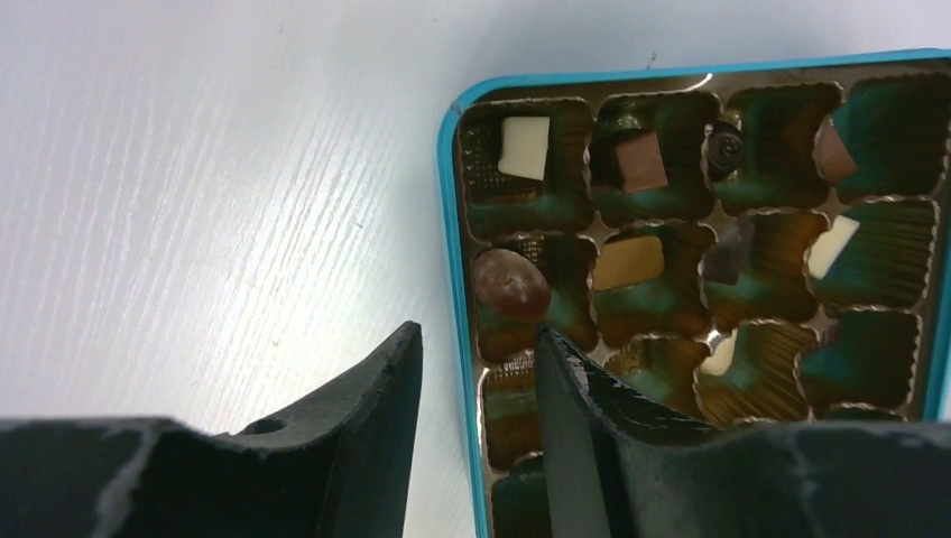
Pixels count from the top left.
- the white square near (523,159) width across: 0.6 in
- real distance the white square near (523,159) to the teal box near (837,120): 4.7 in
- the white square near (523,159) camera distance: 6.1 in
